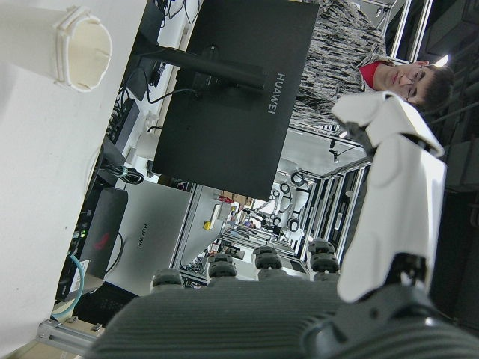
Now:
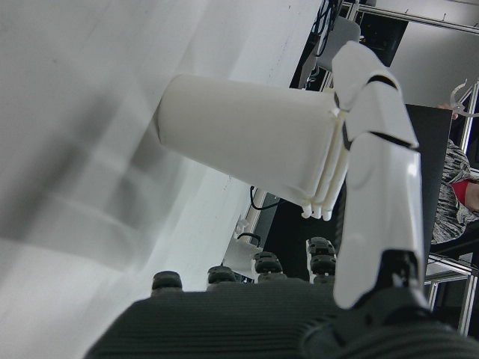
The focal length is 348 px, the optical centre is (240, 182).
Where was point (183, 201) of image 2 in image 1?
[24, 90]
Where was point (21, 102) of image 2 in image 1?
out of view
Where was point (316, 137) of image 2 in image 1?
[47, 40]
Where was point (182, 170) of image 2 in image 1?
[13, 68]
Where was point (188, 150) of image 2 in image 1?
out of view
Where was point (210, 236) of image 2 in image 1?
[75, 120]
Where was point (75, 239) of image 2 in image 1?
out of view
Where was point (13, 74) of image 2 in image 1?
out of view
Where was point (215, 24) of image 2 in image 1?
out of view
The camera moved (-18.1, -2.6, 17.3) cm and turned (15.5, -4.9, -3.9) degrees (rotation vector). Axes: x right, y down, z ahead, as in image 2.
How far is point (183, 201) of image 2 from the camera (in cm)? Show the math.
Same point in image 1: (24, 90)
Lens distortion: small
Corrected for the turn = (24, 90) rotated by (-15.5, 4.9, 3.9) degrees = (73, 176)
Disparity in x = 73 - 183 = -110 px
Pixels from centre = 73 - 240 = -167 px
Depth = (focal length * move right - pixels from centre * move ahead) / disparity = (348 * (-18.1) - (-167) * 17.3) / (-110) = (-6298.8 - (-2889.1)) / (-110) = -3409.7 / (-110) = 31.0 cm
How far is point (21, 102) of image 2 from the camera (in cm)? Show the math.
Same point in image 1: out of view, so can't triangulate
Depth ≈ 12.6 cm
